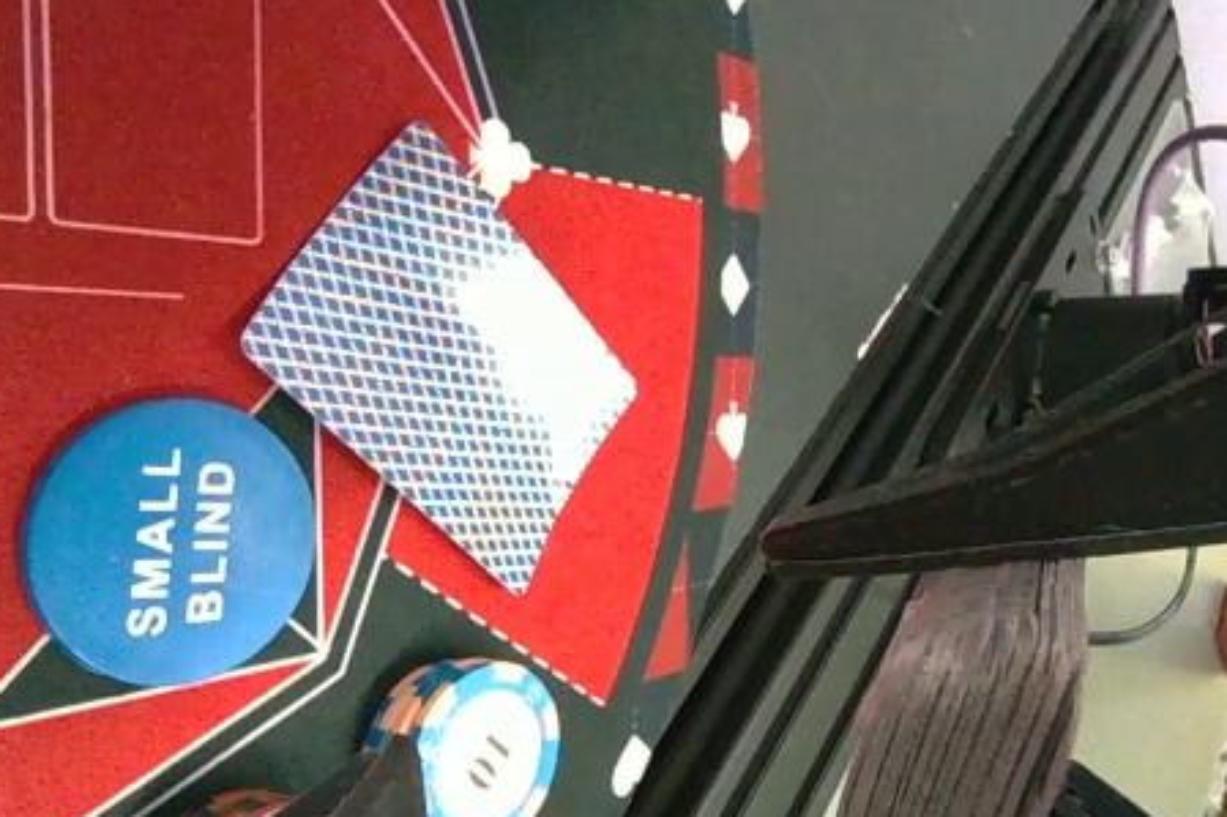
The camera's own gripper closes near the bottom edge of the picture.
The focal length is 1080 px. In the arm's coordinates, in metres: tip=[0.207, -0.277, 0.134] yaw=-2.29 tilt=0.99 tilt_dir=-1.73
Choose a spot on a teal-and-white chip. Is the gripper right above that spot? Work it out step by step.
Teal-and-white chip: at (474, 755)
Where the gripper would land: (117, 650)
Error right in the image ≈ 0.066 m
Error up in the image ≈ -0.030 m
Image right, in the arm's axes = (cos(yaw), sin(yaw)) = (cos(-2.29), sin(-2.29)) = (-0.659, -0.752)
Image up, in the arm's axes = (-sin(yaw), cos(yaw)) = (0.752, -0.659)
Move = error right × image right + error up × image up = 0.066 × (-0.659, -0.752) + (-0.030) × (0.752, -0.659) = (-0.066, -0.030) m
Goal = tip + move = (0.207, -0.277) + (-0.066, -0.030) = (0.141, -0.307) m
Length of the move = √((-0.066)² + (-0.030)²) = 0.072 m
Lined up (within 0.02 m)? 0.072 ≥ 0.02, so no
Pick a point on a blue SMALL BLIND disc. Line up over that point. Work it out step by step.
Blue SMALL BLIND disc: at (168, 536)
Where the gripper would land: (117, 650)
Error right in the image ≈ 0.007 m
Error up in the image ≈ 0.018 m
Image right, in the arm's axes = (cos(yaw), sin(yaw)) = (cos(-2.29), sin(-2.29)) = (-0.659, -0.752)
Image up, in the arm's axes = (-sin(yaw), cos(yaw)) = (0.752, -0.659)
Move = error right × image right + error up × image up = 0.007 × (-0.659, -0.752) + 0.018 × (0.752, -0.659) = (0.009, -0.017) m
Goal = tip + move = (0.207, -0.277) + (0.009, -0.017) = (0.216, -0.294) m
Length of the move = √(0.009² + (-0.017)²) = 0.019 m
Lined up to begin with (within 0.02 m)? 0.019 < 0.02, so yes
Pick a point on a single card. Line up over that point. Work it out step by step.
Single card: at (438, 353)
Where the gripper would land: (117, 650)
Error right in the image ≈ 0.064 m
Error up in the image ≈ 0.053 m
Image right, in the arm's axes = (cos(yaw), sin(yaw)) = (cos(-2.29), sin(-2.29)) = (-0.659, -0.752)
Image up, in the arm's axes = (-sin(yaw), cos(yaw)) = (0.752, -0.659)
Move = error right × image right + error up × image up = 0.064 × (-0.659, -0.752) + 0.053 × (0.752, -0.659) = (-0.002, -0.083) m
Goal = tip + move = (0.207, -0.277) + (-0.002, -0.083) = (0.205, -0.360) m
Length of the move = √((-0.002)² + (-0.083)²) = 0.083 m
Lined up to begin with (within 0.02 m)? 0.083 ≥ 0.02, so no
